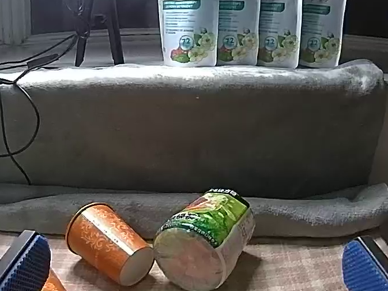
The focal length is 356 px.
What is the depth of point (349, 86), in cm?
42.1
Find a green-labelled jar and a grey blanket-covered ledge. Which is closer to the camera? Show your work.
Green-labelled jar: at (205, 246), depth ~ 31.6 cm
Grey blanket-covered ledge: at (133, 117), depth ~ 42.9 cm
Depths: 31.6 < 42.9
Closer: green-labelled jar
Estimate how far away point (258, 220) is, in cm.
41.7
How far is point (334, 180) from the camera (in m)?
0.466
